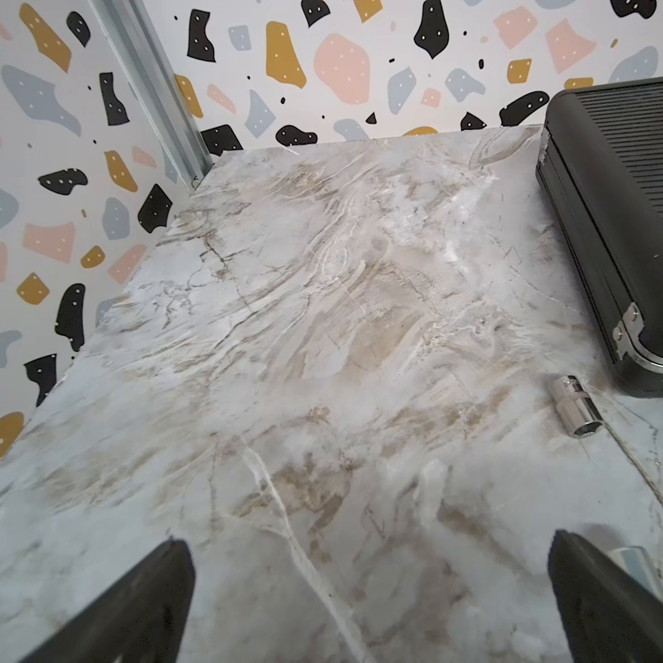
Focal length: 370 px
Looking at the image, is the short socket situated on the gripper's left or right?
A) right
B) left
-> A) right
Distance of the short socket from the lens?
A) 0.171 m
B) 0.097 m
-> A) 0.171 m
